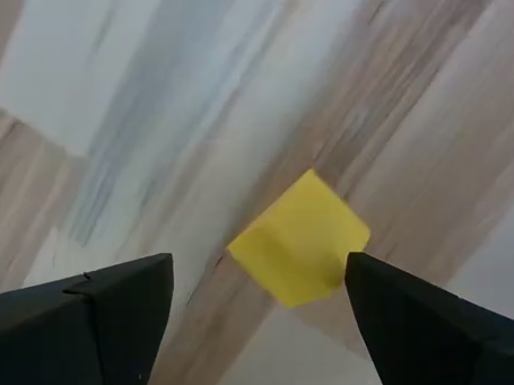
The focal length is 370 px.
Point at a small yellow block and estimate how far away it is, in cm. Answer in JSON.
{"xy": [292, 248], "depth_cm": 11.5}
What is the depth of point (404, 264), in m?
0.134
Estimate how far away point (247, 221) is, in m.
0.140
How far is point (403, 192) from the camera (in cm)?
12.9
